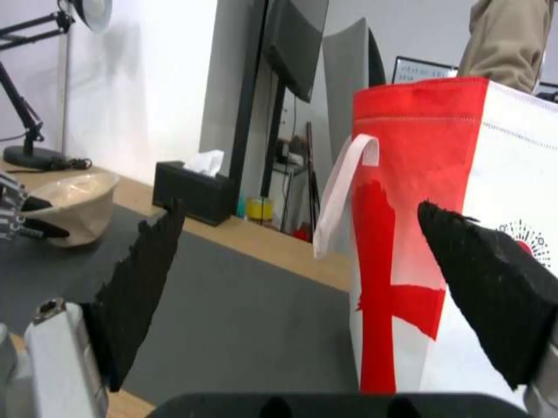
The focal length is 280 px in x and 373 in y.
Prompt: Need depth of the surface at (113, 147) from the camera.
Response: 105.6 cm

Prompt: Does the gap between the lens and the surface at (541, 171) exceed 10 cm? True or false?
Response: true

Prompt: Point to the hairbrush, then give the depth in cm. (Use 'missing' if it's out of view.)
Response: missing

